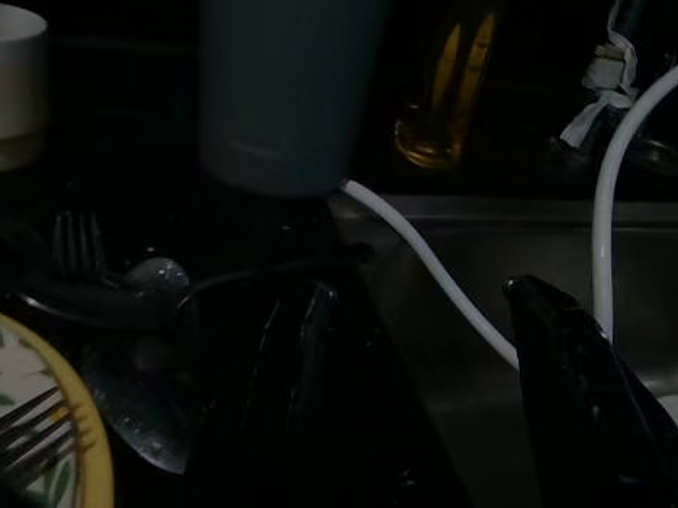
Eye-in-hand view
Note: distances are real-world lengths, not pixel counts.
range point (426,144) to point (475,82): 6 cm
point (426,144) vs point (527,309) farther: Point (426,144)
camera-to-point (407,311) distance: 45 cm
depth at point (481,10): 40 cm
straight-line distance point (158,396) to point (407,311): 25 cm
point (475,82) depth (from camera): 43 cm
point (61,370) distance from lens: 21 cm
